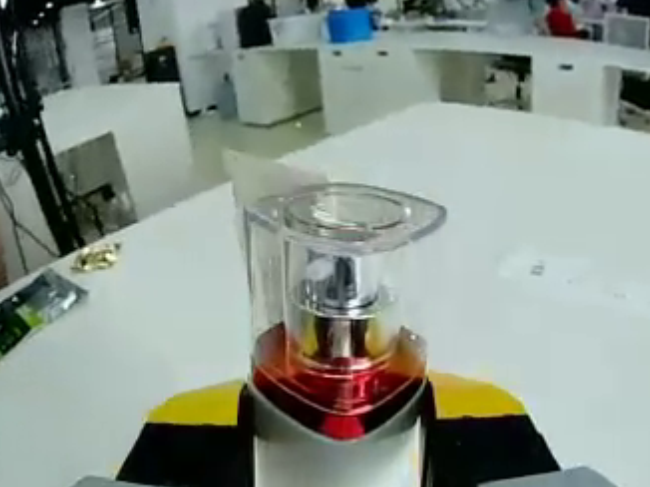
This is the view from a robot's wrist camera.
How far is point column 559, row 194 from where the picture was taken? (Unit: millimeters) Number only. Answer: 489
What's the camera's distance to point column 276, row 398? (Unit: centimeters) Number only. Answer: 9.4
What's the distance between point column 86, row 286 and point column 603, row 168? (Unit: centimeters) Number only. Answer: 72.9
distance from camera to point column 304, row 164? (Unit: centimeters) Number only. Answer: 69.1
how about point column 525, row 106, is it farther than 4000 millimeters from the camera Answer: Nope.
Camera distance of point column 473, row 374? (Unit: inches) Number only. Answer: 11.0
